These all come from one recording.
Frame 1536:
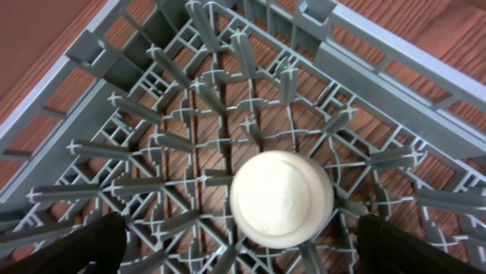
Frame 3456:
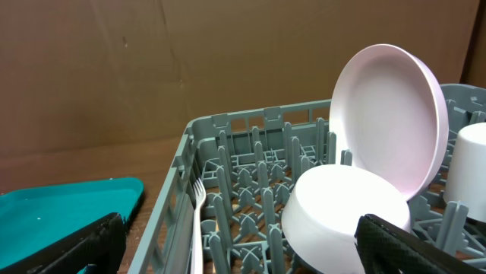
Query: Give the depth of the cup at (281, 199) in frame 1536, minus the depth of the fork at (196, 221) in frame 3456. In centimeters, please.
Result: -17.5 cm.
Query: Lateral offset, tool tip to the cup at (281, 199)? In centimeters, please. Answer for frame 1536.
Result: 2.2 cm to the right.
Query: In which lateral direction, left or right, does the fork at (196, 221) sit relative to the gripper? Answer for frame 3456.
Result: Left.
